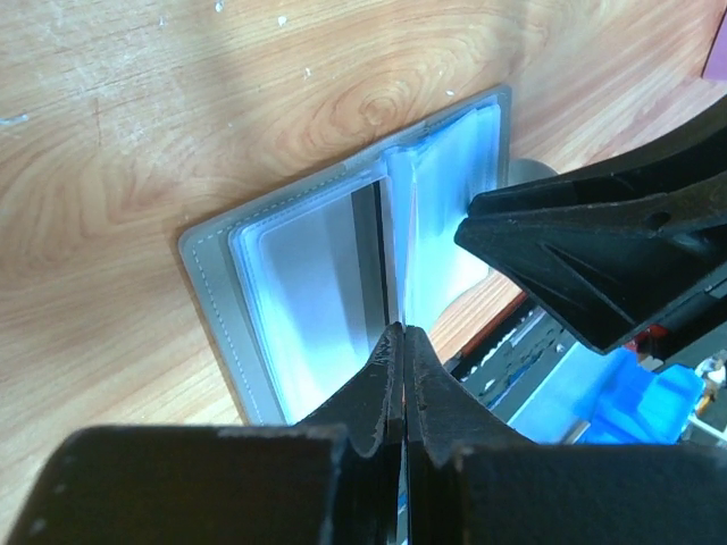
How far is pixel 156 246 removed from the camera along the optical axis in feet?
0.45

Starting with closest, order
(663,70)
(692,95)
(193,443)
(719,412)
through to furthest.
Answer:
(193,443)
(663,70)
(692,95)
(719,412)

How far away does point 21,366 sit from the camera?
0.416 ft

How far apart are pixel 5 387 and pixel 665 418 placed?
87.9 centimetres

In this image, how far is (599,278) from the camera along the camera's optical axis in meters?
0.18

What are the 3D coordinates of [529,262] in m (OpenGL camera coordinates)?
(0.068, 0.004, -0.196)

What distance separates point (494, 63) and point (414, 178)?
0.225 ft

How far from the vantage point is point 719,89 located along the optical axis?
49.1cm

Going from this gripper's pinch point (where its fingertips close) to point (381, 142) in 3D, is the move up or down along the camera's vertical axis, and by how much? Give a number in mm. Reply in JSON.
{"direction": "up", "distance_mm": 65}

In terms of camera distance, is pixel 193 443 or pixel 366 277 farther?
pixel 366 277

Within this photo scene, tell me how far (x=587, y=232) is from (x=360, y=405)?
0.400 ft

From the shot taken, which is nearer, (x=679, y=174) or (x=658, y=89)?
(x=679, y=174)

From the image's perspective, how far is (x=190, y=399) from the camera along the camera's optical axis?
168mm

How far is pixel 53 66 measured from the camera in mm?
106

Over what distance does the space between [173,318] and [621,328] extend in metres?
0.16

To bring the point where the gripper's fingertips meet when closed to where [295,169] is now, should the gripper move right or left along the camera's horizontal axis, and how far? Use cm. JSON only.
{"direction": "left", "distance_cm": 3.4}

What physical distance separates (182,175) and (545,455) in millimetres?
125

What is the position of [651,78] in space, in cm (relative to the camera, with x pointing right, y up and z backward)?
(21.1, 14.2, -34.0)

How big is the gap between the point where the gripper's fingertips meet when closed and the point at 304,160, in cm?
6.4

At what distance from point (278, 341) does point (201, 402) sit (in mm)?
33

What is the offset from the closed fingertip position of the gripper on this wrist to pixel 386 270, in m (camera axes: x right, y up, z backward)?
(-0.003, 0.020, -0.049)

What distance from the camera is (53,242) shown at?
120 millimetres

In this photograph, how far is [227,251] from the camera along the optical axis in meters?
0.15

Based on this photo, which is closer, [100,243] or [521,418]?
[100,243]

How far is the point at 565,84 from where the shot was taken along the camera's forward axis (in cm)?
25.5

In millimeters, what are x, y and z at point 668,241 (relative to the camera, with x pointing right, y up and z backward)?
(101, 10, -153)

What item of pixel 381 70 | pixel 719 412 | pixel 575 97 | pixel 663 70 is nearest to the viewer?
pixel 381 70
